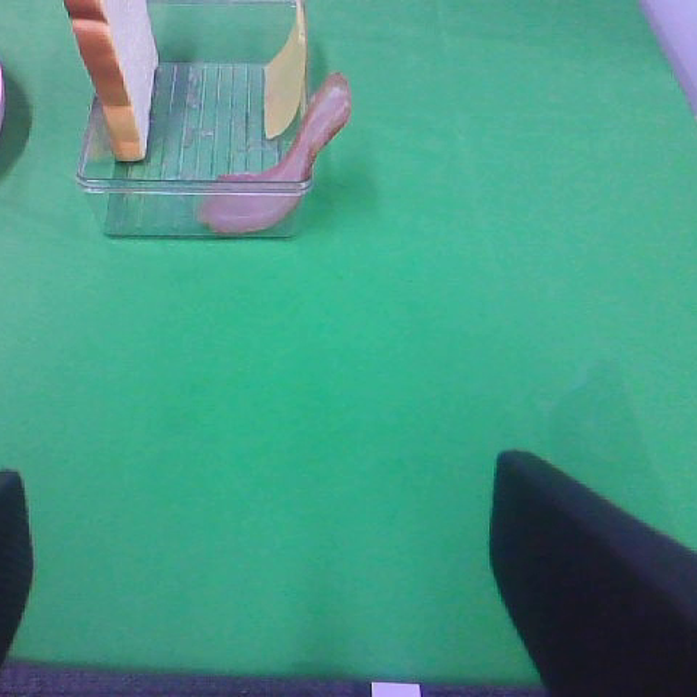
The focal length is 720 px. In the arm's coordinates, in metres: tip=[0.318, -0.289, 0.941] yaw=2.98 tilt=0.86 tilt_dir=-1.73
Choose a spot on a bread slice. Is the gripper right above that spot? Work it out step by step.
Bread slice: at (112, 29)
Spot straight below the gripper: (241, 637)
Gap right in the image ≈ -0.070 m
Gap up in the image ≈ 0.303 m
Image right, in the arm's axes = (cos(yaw), sin(yaw)) = (cos(2.98), sin(2.98)) = (-0.987, 0.161)
Image up, in the arm's axes = (-sin(yaw), cos(yaw)) = (-0.161, -0.987)
Move = gap right × image right + gap up × image up = -0.070 × (-0.987, 0.161) + 0.303 × (-0.161, -0.987) = (0.020, -0.310) m
Goal = tip + move = (0.318, -0.289) + (0.020, -0.310) = (0.338, -0.599) m
Distance to move = √(0.020² + (-0.310)²) = 0.311 m
Lined up (within 0.02 m)? 0.311 ≥ 0.02, so no
